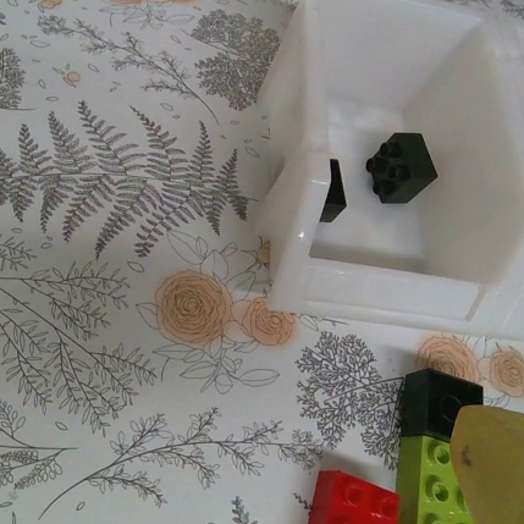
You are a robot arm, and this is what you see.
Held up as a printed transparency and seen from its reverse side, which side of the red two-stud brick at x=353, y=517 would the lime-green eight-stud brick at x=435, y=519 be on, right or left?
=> left
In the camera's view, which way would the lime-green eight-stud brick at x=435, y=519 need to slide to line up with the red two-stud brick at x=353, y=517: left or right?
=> left
